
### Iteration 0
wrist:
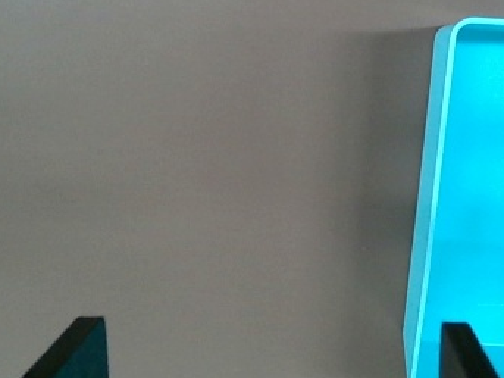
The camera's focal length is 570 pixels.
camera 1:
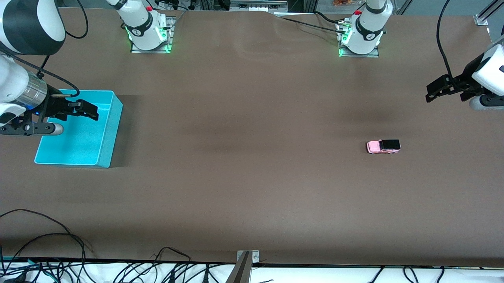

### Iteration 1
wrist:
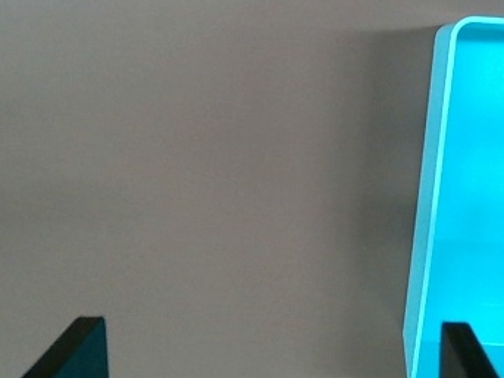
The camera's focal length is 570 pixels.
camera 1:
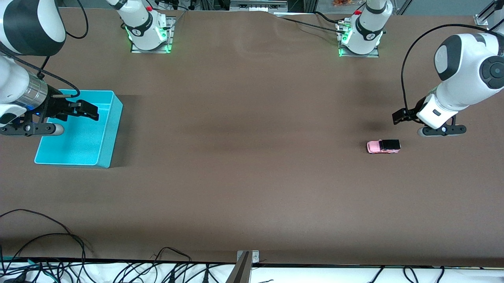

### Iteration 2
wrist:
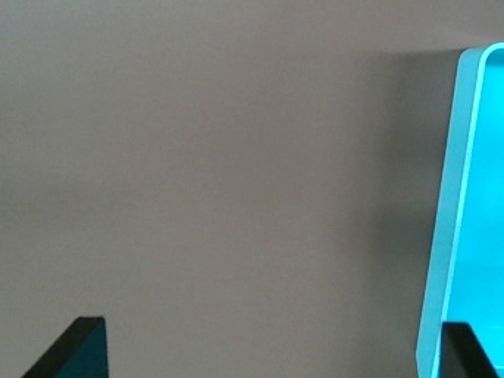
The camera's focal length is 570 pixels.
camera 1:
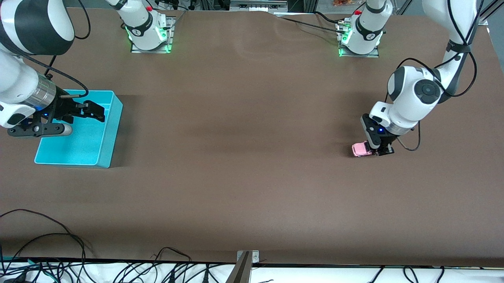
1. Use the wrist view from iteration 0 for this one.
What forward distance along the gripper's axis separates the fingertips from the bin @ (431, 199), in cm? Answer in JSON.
{"value_cm": 25.9}
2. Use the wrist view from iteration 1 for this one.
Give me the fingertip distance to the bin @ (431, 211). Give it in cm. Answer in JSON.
{"value_cm": 27.1}
